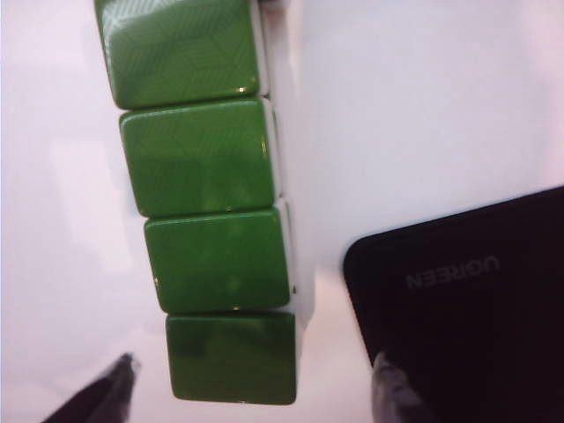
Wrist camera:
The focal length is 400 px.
(1) In this image, is the end tile narrower than 0.02 m?
Solution: nope
(2) Estimate the camera's range to the end tile.
Solution: 0.133 m
